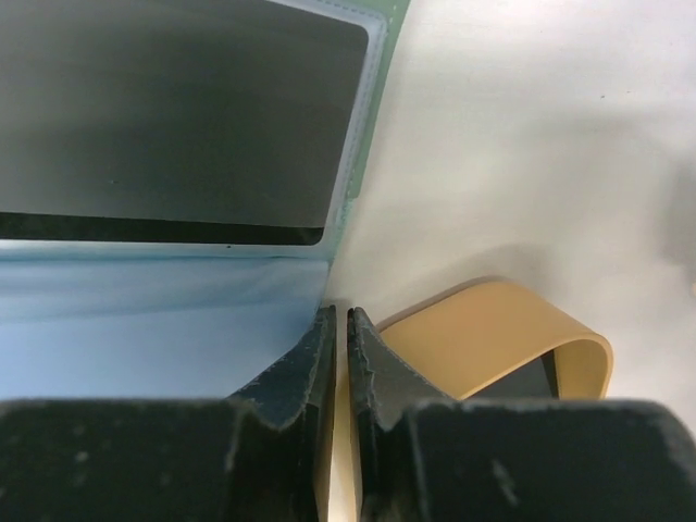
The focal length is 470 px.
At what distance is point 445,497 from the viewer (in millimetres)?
30

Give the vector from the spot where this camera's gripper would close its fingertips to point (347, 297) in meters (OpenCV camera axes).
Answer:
(0.002, -0.005, 0.004)

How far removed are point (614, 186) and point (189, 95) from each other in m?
0.17

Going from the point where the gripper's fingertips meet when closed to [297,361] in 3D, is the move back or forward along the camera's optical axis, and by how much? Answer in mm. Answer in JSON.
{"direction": "back", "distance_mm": 52}

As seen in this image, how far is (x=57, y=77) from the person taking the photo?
0.09m

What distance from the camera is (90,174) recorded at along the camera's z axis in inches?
3.85

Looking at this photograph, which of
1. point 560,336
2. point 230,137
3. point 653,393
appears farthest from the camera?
point 653,393

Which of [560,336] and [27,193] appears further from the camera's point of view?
[560,336]

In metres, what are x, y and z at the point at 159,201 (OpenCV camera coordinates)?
(-0.043, -0.014, 0.107)

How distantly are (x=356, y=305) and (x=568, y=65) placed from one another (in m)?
0.10

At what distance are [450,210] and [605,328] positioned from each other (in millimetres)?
151

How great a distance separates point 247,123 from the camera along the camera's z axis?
108 mm

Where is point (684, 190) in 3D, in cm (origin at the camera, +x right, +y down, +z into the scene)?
(16.1, -3.4, 22.4)

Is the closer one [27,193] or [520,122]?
[27,193]

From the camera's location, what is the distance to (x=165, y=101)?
0.321ft

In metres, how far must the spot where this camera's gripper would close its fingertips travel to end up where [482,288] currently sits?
0.06

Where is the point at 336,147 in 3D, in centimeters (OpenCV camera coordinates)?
(-0.3, -2.9, 12.2)

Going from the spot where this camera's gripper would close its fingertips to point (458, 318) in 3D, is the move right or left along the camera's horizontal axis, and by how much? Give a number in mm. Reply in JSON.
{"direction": "right", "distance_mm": 40}

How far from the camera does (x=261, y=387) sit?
8.4cm

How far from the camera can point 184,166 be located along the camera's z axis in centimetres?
10.6

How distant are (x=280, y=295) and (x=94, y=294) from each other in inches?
1.90

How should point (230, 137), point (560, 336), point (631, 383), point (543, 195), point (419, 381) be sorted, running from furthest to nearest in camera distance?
point (631, 383)
point (543, 195)
point (560, 336)
point (230, 137)
point (419, 381)

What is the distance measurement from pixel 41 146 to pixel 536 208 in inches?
6.21

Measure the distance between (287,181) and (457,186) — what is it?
6.1 cm

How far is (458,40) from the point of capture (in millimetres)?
128

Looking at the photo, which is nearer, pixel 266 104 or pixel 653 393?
pixel 266 104

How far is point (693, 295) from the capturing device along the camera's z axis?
0.941ft
